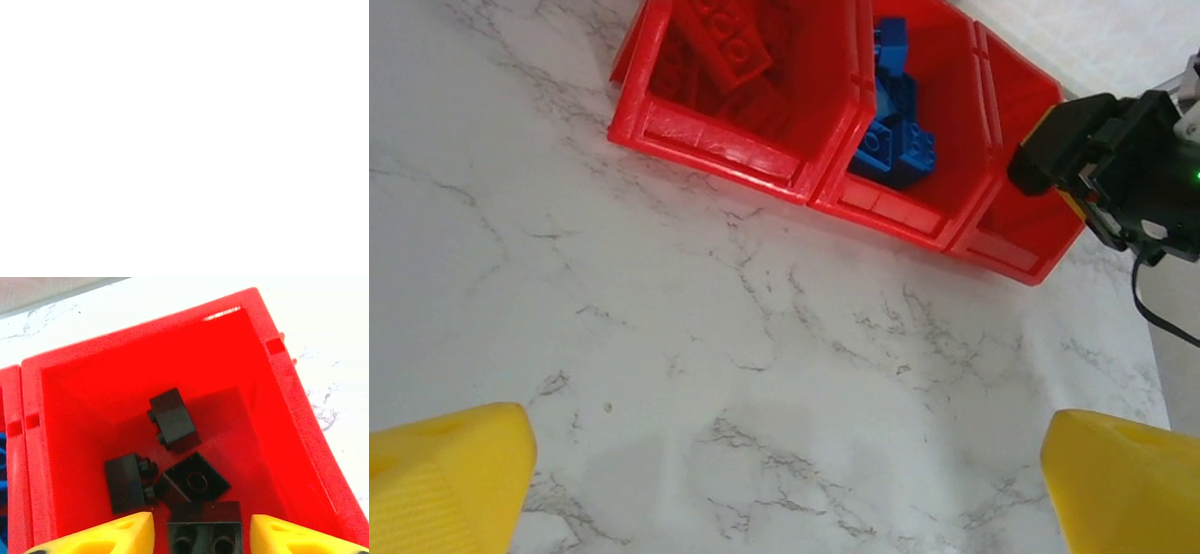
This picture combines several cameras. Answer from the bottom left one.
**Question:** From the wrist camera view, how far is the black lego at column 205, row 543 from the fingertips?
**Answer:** Distance from the claw tips to the black lego at column 205, row 543 is estimated at 0.4 inches.

